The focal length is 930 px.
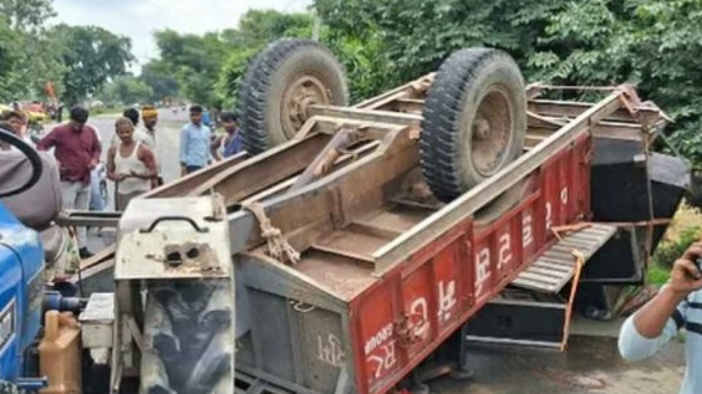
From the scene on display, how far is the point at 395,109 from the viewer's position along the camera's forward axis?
24.1 ft

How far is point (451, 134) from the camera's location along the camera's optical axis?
5581 mm

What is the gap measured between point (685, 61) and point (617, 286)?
293cm

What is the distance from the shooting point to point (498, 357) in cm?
697

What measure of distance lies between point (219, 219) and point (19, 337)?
110cm

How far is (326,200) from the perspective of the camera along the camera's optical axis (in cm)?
559

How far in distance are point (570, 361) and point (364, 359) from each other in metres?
2.62

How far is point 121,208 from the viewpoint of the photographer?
9633 millimetres

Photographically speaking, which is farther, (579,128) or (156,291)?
(579,128)

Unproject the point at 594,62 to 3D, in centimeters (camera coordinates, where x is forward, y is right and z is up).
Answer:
(1019, 266, 147)

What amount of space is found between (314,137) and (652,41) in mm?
4923

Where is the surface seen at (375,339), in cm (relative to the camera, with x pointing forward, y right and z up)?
(503, 13, -78)

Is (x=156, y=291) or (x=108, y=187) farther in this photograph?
(x=108, y=187)

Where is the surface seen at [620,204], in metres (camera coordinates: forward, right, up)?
(7.39, 2.13, -0.06)

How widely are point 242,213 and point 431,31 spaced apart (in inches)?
284

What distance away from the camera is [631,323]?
112 inches

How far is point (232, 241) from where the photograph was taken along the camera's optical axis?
15.9 ft

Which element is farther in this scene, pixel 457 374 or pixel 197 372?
pixel 457 374

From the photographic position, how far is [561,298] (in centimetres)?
688

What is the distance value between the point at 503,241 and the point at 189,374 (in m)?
3.08

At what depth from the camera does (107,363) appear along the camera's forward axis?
360cm

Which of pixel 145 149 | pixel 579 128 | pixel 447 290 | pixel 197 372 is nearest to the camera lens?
pixel 197 372

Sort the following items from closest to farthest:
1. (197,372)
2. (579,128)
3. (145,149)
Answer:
(197,372), (579,128), (145,149)
